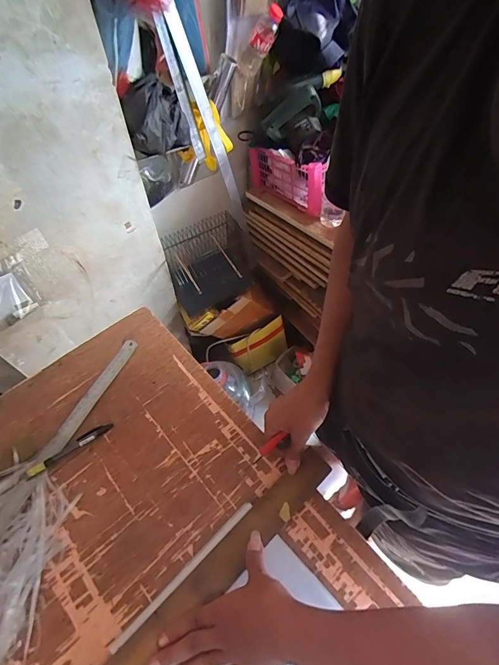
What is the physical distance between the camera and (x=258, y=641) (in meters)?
0.373

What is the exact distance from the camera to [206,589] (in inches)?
18.02

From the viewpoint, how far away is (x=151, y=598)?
0.460 m

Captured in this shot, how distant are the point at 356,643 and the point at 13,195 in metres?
0.753

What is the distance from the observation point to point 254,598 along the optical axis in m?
0.398

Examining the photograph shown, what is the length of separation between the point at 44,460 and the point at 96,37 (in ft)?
2.139

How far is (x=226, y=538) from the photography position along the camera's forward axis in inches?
19.32

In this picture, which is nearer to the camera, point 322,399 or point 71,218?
point 322,399

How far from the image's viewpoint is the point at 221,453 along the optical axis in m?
0.558

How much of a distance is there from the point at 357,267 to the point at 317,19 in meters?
0.845

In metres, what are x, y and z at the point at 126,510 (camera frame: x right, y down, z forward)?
(-0.176, 0.256, 0.514)

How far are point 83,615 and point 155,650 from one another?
10.4cm

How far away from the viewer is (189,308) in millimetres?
1044

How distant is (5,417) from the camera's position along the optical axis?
585 mm

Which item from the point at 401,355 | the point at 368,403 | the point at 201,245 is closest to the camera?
the point at 401,355

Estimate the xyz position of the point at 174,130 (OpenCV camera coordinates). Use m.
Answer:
(-0.152, -0.409, 0.724)

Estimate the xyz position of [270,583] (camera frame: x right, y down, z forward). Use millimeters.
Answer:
(23, 285, 407)

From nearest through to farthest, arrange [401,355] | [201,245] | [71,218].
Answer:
1. [401,355]
2. [71,218]
3. [201,245]

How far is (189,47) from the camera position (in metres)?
0.714

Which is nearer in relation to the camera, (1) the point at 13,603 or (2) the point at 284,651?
(2) the point at 284,651

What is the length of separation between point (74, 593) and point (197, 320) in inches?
29.03

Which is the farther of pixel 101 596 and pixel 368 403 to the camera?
pixel 101 596

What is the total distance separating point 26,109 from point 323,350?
56.4cm
